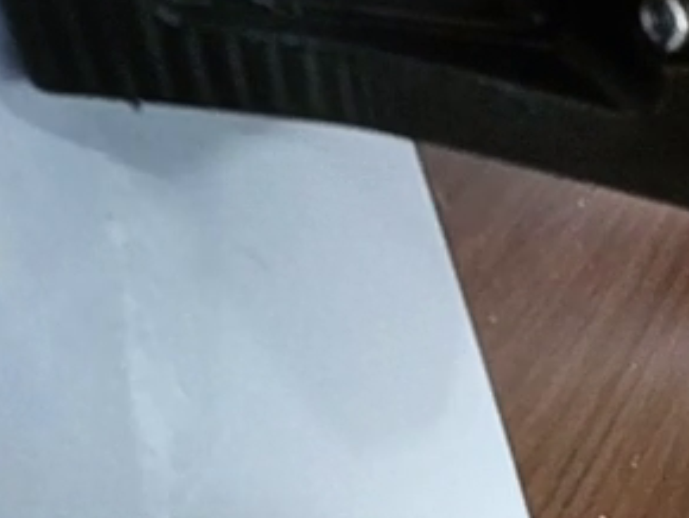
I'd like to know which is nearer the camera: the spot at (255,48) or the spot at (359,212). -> The spot at (255,48)
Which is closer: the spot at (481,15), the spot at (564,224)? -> The spot at (481,15)
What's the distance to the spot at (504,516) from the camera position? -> Approximately 5.5 inches
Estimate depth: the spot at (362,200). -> Approximately 4.6 inches
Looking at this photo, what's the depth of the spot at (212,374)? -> Approximately 3.6 inches
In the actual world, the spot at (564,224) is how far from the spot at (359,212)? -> Approximately 2.8 inches
